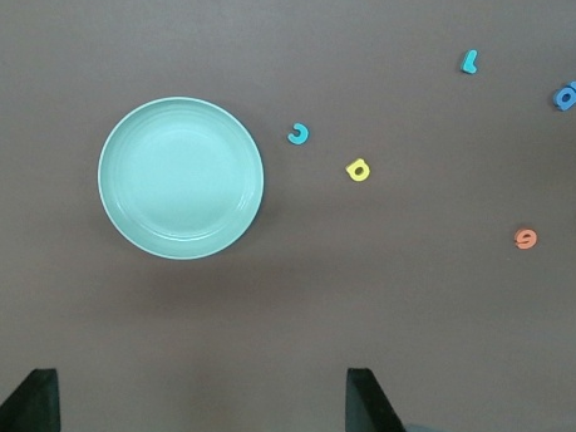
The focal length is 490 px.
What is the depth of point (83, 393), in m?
0.672
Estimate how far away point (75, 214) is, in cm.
61.6
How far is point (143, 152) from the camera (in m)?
0.592
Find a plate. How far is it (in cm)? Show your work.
Position in the image: (178, 170)
Edge pixels: (98, 178), (262, 178)
Apparent size = 262 − 98 = 164 px
Real size ≈ 19.6 cm
Distance = focal length × real size / apparent size = 490 × 19.6 / 164 = 58.6 cm
